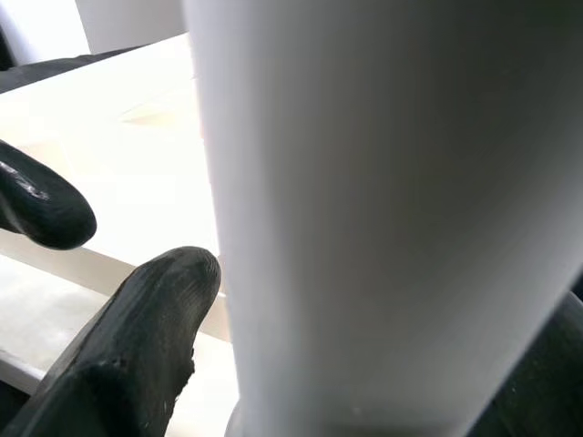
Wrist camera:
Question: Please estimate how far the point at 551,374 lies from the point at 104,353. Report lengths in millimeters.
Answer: They're about 73 mm apart.

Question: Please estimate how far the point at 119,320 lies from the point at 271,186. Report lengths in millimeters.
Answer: They're about 35 mm apart.

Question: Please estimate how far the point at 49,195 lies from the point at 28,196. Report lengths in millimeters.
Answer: They're about 5 mm apart.

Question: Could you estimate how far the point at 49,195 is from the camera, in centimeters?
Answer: I'd estimate 10.7 cm.

